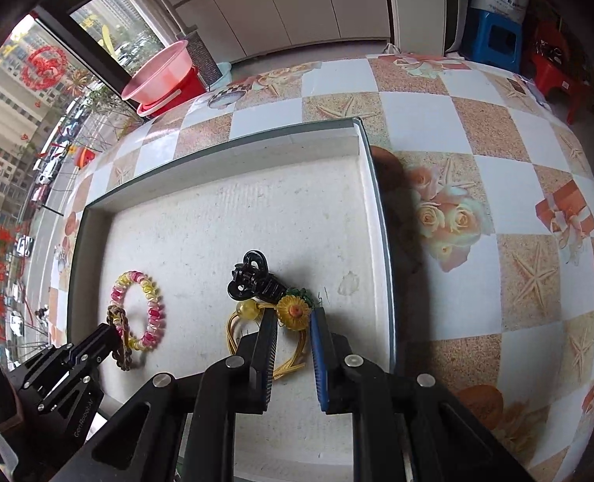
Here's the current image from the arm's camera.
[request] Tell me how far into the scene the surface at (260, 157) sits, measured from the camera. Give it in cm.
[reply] 15.8 centimetres.
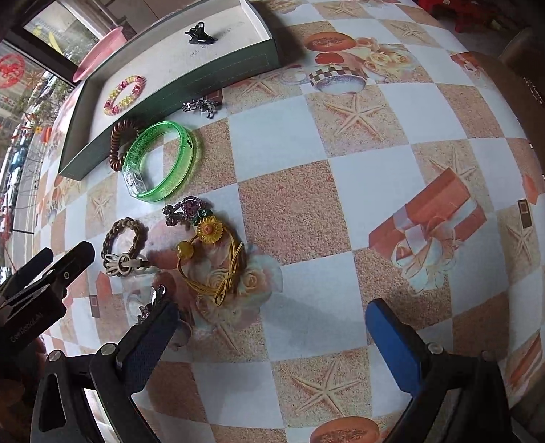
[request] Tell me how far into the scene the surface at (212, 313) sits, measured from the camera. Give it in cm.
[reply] 14.6 centimetres.
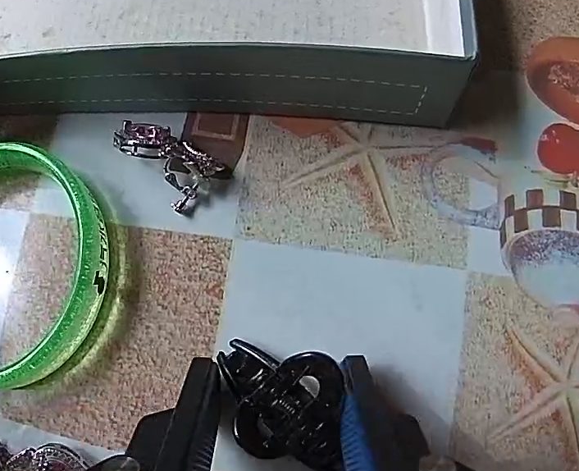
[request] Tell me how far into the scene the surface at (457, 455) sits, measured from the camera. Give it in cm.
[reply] 12.1 centimetres.
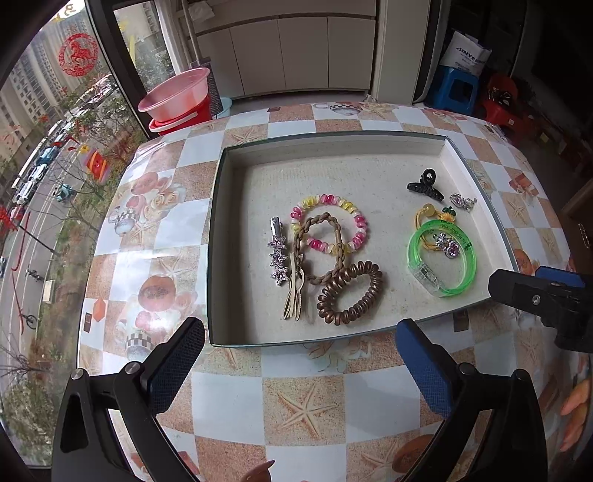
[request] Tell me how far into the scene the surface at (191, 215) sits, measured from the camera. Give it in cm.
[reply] 24.2 centimetres.
